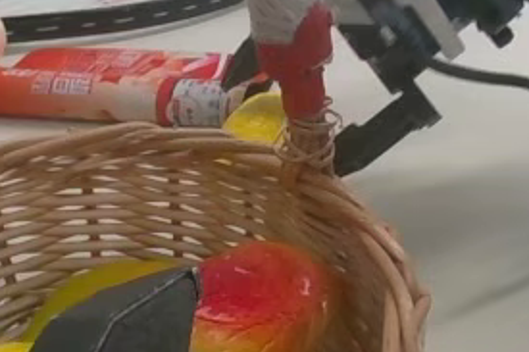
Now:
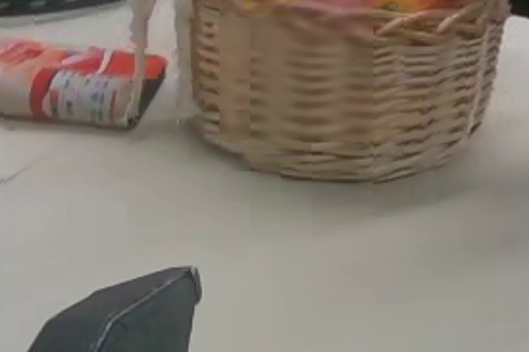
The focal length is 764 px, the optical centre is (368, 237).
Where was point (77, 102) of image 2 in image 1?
[196, 109]
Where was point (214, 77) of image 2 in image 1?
hidden
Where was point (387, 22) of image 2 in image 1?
moved
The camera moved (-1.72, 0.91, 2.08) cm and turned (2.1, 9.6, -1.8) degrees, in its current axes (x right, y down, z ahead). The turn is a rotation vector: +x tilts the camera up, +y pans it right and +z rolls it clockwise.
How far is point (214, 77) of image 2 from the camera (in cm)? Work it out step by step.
Match in image 1: hidden, so can't triangulate
Estimated depth ≈ 41.2 cm
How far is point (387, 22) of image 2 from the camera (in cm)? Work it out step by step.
Match in image 1: it moved, so can't triangulate
Estimated depth ≈ 37.1 cm
